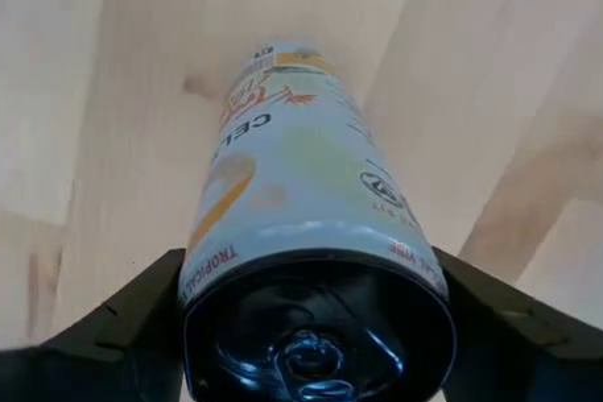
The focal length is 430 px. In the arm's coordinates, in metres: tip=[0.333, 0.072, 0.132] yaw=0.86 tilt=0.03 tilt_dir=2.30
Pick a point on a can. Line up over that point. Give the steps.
Can: pixel (318, 328)
Spot straight below the gripper: (300, 279)
Error right in the image ≈ 0.000 m
Error up in the image ≈ 0.004 m
Image right, in the arm's axes = (cos(yaw), sin(yaw)) = (cos(0.86), sin(0.86)) = (0.652, 0.758)
Image up, in the arm's axes = (-sin(yaw), cos(yaw)) = (-0.758, 0.652)
Move = error right * image right + error up * image up = 0.000 * (0.652, 0.758) + 0.004 * (-0.758, 0.652) = (-0.003, 0.003) m
New position = tip + move = (0.333, 0.072) + (-0.003, 0.003) = (0.330, 0.075) m
Distance to move = sqrt((-0.003)^2 + 0.003^2) = 0.004 m
Already lined up (within 0.02 m)? 0.004 < 0.02, so yes
